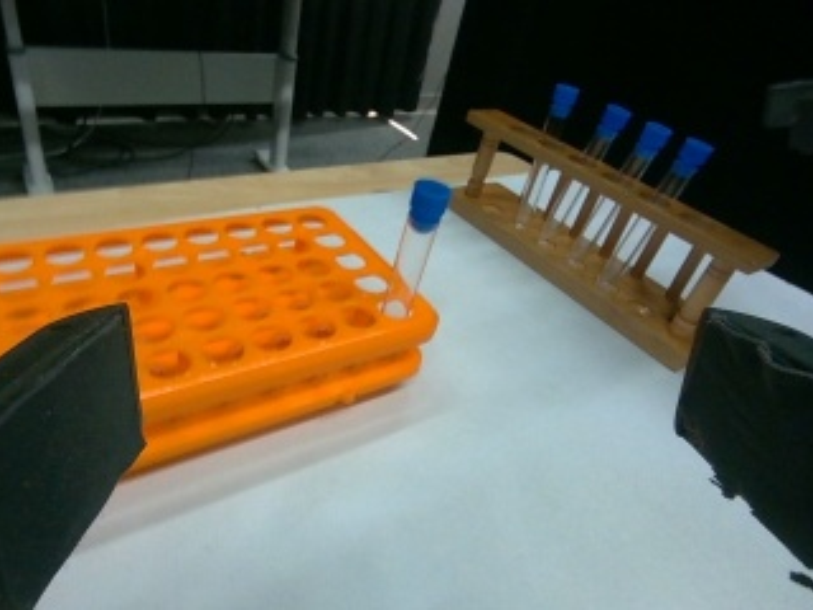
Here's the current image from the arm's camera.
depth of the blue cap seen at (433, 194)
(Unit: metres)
around 0.229 metres
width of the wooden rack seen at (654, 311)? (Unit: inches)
around 3.5 inches
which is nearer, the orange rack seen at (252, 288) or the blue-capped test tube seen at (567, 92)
the orange rack
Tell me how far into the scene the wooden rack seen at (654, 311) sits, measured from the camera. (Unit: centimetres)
around 38.4 centimetres
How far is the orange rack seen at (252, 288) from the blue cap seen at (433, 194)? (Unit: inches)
around 3.9 inches
